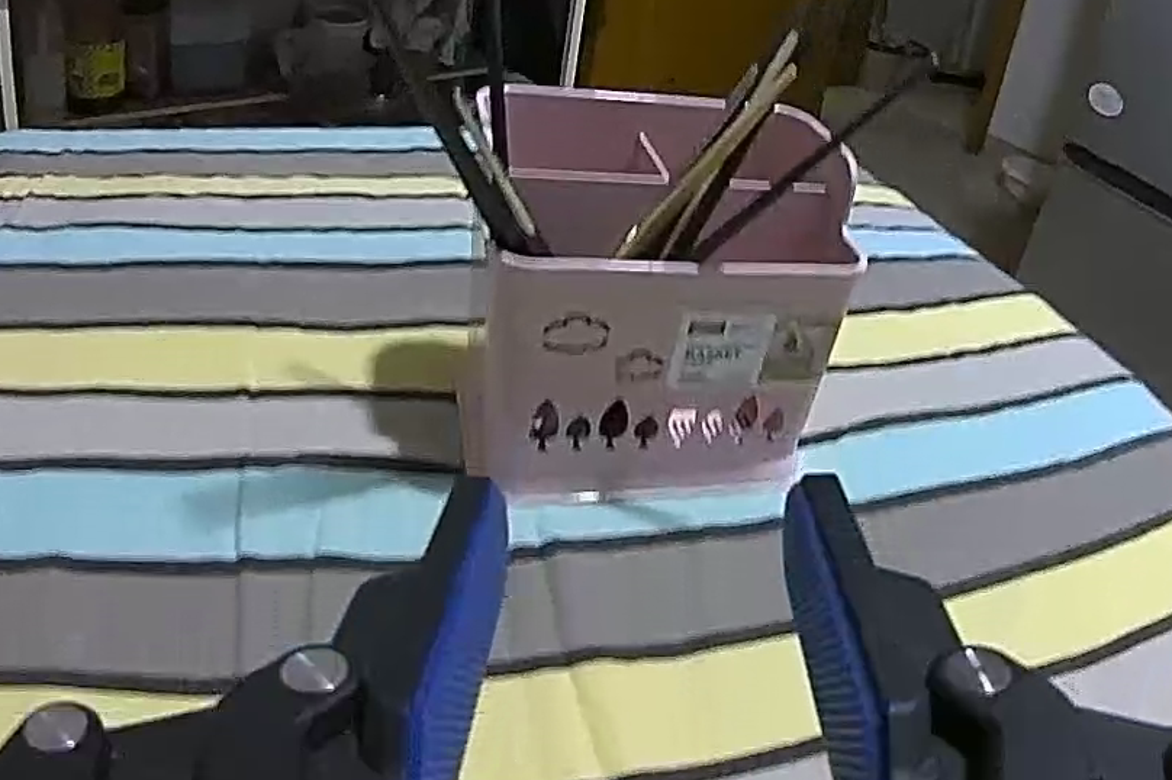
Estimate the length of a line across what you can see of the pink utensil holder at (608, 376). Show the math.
Physical size ≈ 14.1 cm
Edges: (476, 281), (840, 324)
Size in the image = √((840 - 476)² + (324 - 281)²) = 367 px
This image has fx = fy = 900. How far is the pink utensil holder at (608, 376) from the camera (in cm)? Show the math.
Depth = focal length × physical size / size in the image = 900 × 14.1 / 367 = 34.6 cm
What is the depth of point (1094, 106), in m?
1.21
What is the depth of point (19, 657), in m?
0.23
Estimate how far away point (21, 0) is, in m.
1.15
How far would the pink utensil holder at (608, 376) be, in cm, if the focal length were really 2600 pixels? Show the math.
Depth = focal length × physical size / size in the image = 2600 × 14.1 / 367 = 99.9 cm
